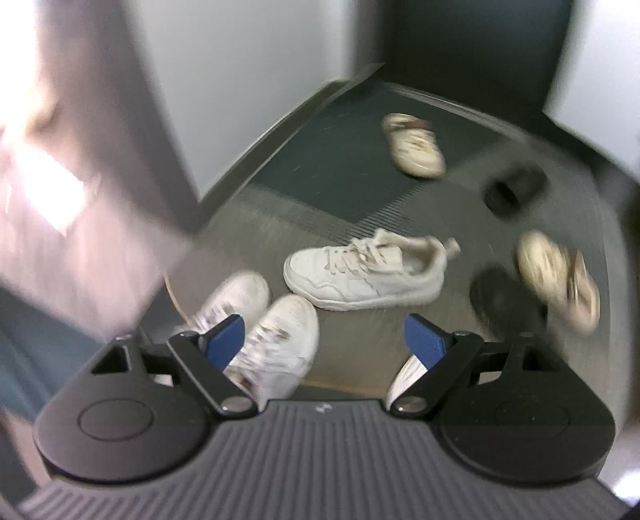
Determine the distance from the surface at <446, 308> to the surface at <394, 151>. In centimetres, please. Tell me briefly.
Estimated: 43.3 cm.
I want to know how far the surface at <261, 273> is from the surface at <179, 178>. In centimetres, please. Tell me briefly.
That's roughly 24.3 cm.
distance from camera to the surface at <225, 389>? In centimetres, please. Tell me briefly.
6.2 cm from the camera.
how far away is the surface at <464, 50> from the camera in this shot
In centimetres, please. Tell me briefly.
The surface at <464, 50> sits about 76.3 cm away.
Seen from the camera, which is farther off, the surface at <446, 308> or the surface at <394, 151>? Tell me briefly.
the surface at <394, 151>
At what distance from the camera does the surface at <102, 391> appear? In centimetres, please. Tell me briefly.
The surface at <102, 391> sits about 4.9 cm away.
